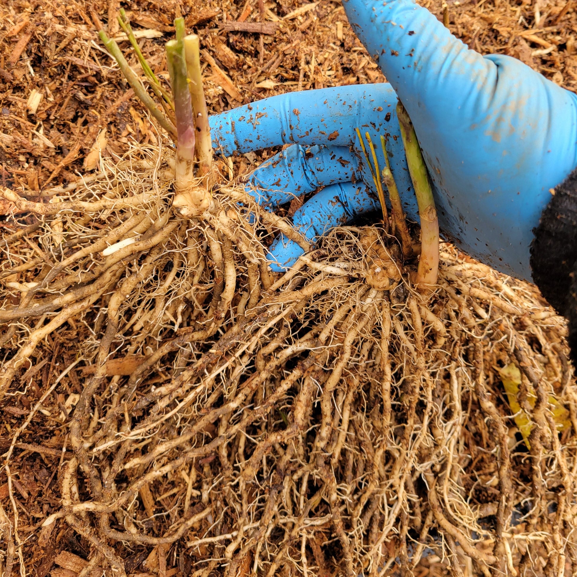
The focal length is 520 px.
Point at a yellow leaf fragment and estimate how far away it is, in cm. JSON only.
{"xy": [531, 398], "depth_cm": 22.5}
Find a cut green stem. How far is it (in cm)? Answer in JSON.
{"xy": [422, 202], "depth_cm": 17.3}
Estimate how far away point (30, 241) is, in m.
0.208
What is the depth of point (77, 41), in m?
0.231
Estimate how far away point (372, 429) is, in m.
0.215
